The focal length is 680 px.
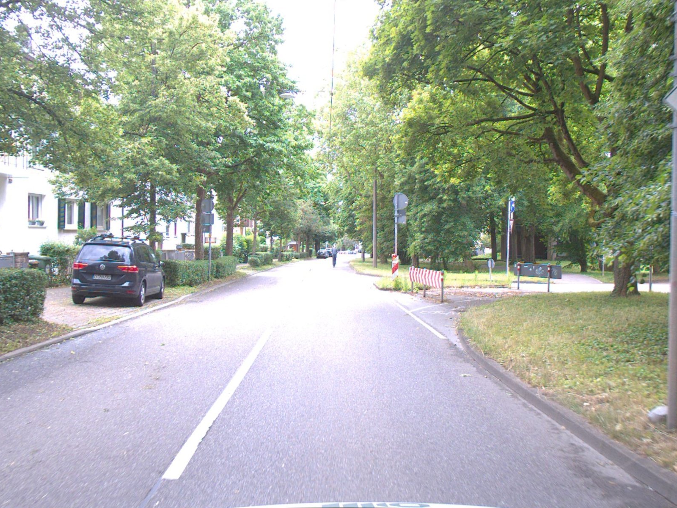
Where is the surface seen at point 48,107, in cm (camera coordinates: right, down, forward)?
(-540, -260, 1272)

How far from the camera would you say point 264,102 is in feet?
89.5

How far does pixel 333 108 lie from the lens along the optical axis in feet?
169

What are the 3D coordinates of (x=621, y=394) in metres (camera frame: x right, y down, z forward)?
(2.63, 1.25, 6.36)

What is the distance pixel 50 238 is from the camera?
96.6 ft

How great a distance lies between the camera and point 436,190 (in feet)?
138

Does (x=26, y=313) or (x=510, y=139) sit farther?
(x=510, y=139)

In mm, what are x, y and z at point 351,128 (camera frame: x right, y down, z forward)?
(942, -8728, 49686)

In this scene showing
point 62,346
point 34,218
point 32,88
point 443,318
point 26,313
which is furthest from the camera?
point 34,218

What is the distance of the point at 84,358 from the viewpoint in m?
9.58

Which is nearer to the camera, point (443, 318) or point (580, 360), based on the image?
point (580, 360)

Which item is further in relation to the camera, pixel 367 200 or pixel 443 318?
pixel 367 200

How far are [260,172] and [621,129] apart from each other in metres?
25.2

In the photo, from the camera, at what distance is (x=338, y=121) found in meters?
49.5

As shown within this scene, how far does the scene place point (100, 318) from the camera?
14.8 meters

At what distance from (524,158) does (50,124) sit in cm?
1325

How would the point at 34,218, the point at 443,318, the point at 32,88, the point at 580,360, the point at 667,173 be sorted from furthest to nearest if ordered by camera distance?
the point at 34,218 → the point at 443,318 → the point at 32,88 → the point at 580,360 → the point at 667,173

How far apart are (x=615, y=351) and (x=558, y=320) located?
3.48 meters

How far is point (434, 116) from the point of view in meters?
21.3

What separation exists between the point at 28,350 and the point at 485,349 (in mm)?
6654

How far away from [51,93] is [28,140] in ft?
4.41

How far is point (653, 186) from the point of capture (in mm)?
7037

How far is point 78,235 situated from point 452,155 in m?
19.1
